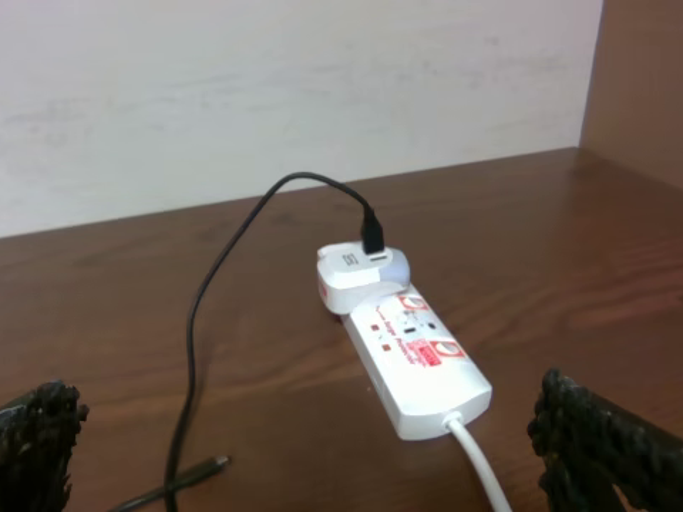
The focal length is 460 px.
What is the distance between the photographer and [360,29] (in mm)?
548

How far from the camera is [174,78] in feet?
1.667

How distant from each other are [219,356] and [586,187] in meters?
0.490

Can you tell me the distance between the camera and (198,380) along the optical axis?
333 millimetres

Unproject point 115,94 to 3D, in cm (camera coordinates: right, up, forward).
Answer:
(-25.5, 18.3, 49.6)

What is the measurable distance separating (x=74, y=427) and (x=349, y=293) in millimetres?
265

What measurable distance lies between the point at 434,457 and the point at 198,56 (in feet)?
1.527

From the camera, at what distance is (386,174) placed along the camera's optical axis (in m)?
0.652

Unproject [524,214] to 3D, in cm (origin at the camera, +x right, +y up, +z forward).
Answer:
(20.4, 4.7, 54.1)

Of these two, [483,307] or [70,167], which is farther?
[70,167]

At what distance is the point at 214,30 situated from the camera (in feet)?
1.636

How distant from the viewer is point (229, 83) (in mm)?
530

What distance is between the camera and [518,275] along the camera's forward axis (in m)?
0.439

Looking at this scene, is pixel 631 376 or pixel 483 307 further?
pixel 483 307

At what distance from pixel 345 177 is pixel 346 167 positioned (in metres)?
0.014

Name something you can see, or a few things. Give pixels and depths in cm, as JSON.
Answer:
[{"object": "narrow white power strip", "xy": [406, 354], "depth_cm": 31.2}]

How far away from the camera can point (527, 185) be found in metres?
0.607
